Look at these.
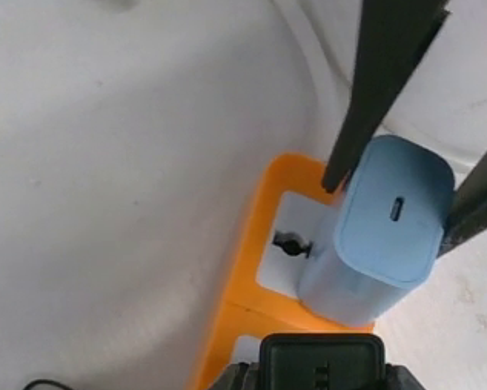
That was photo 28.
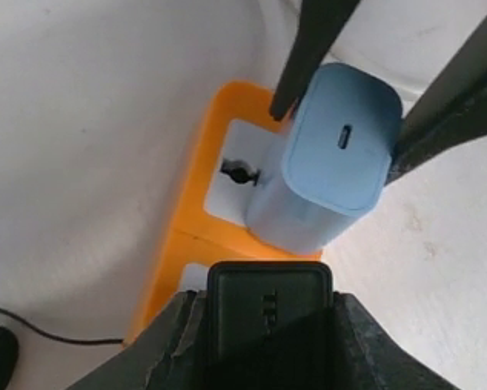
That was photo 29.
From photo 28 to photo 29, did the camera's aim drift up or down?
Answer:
down
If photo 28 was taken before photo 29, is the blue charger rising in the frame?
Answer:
yes
